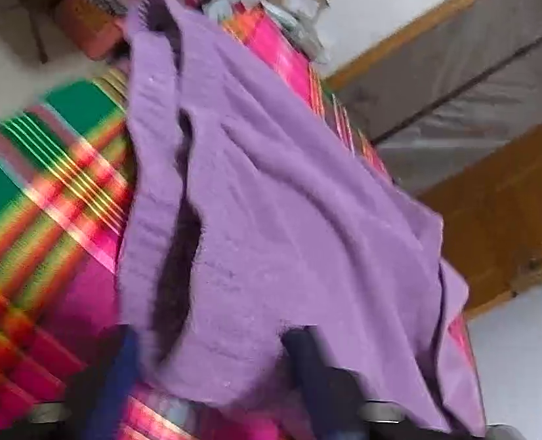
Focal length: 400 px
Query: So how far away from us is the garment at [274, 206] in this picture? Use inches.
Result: 8in
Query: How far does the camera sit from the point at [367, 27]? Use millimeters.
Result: 1512mm
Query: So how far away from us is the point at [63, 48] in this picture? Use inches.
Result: 47in
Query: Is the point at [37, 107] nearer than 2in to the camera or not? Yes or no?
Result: no
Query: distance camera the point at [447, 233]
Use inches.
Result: 65in
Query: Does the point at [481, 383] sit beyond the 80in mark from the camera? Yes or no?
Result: no
